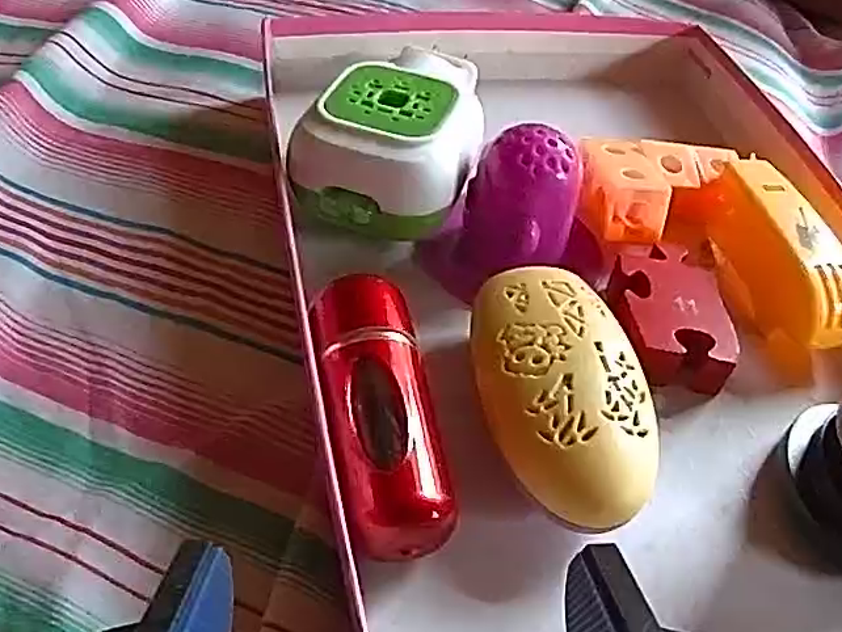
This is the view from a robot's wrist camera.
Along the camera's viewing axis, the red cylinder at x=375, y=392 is 0.184 m out.
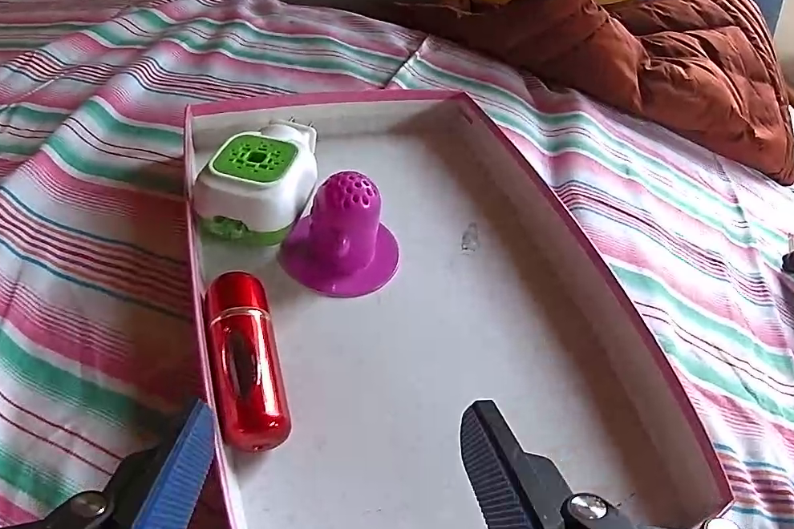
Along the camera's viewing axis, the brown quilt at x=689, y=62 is 0.408 m out.
